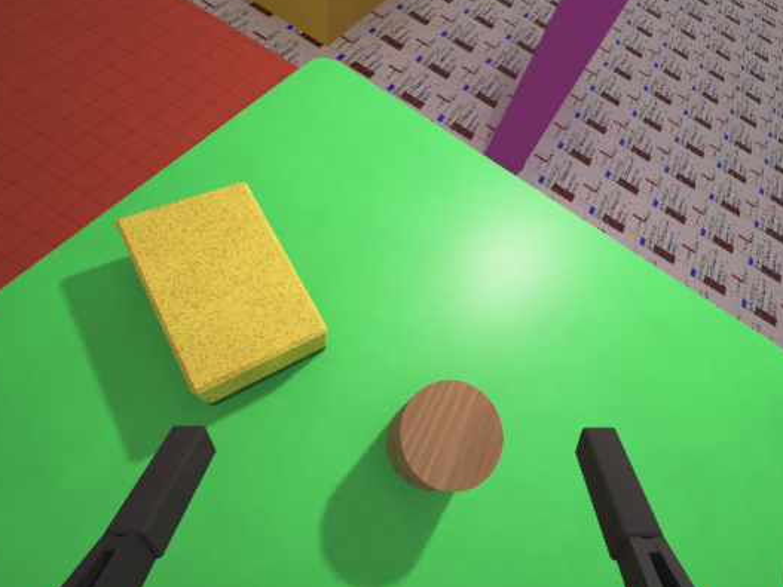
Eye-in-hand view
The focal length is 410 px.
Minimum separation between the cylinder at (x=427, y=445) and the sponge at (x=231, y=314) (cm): 5
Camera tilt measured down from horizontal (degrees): 64
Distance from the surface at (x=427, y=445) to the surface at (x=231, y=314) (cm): 10
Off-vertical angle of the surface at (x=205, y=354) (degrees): 90
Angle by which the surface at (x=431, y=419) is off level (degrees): 0
